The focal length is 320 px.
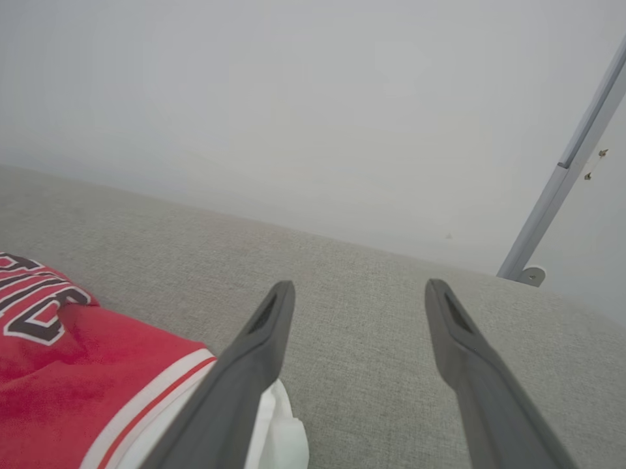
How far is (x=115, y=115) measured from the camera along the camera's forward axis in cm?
55.2

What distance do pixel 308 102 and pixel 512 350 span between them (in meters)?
0.40

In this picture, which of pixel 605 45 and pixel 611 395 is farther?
pixel 605 45

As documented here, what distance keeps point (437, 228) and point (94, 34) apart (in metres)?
0.58

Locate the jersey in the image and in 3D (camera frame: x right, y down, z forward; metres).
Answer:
(34, 370), at (-0.147, 0.072, 0.184)

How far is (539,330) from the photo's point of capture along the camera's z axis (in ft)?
0.97

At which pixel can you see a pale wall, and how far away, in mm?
[328,98], 452 mm

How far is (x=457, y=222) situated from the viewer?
503 millimetres

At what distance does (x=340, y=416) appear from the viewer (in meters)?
0.21

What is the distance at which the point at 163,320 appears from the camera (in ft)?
0.88

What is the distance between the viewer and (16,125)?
2.017 feet

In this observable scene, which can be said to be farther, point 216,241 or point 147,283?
point 216,241

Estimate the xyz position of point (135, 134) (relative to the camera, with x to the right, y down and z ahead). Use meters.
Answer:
(-0.288, -0.163, 0.561)

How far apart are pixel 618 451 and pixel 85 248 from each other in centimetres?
48.6

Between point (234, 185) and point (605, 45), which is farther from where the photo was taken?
point (234, 185)

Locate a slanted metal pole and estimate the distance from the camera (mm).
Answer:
(588, 136), 419 mm

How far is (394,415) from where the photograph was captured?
21.6cm

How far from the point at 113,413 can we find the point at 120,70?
50.4 cm

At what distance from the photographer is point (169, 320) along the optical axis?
267mm

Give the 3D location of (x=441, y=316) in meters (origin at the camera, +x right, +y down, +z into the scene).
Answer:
(0.035, 0.022, 0.085)
